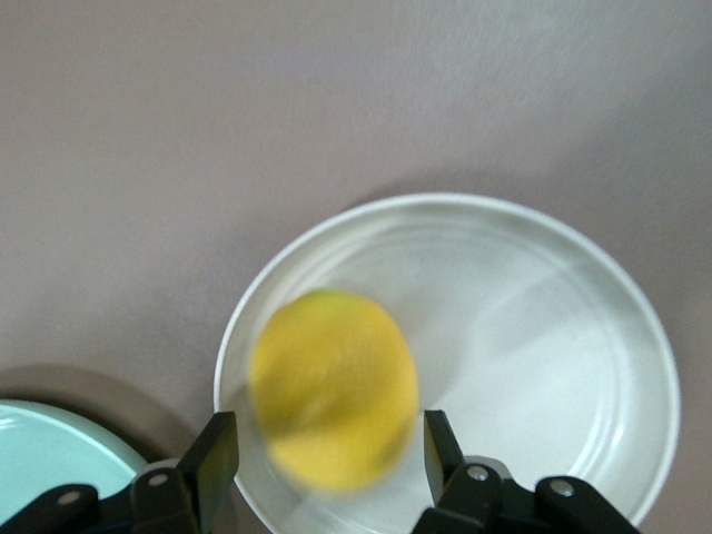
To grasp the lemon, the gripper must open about 74 mm.
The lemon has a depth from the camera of 185 mm.
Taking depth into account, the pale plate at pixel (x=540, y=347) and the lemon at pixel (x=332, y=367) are 94 mm apart.
